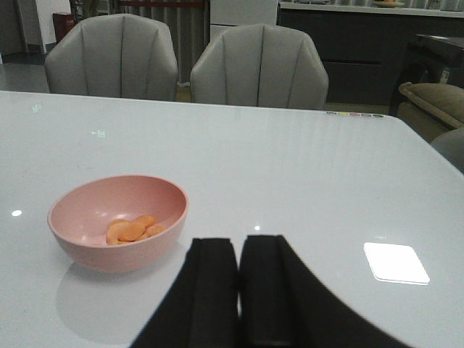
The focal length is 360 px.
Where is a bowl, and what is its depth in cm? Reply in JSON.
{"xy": [80, 217], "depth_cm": 36.9}
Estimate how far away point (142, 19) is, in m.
1.341
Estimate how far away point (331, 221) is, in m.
0.459
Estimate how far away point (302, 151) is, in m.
0.661
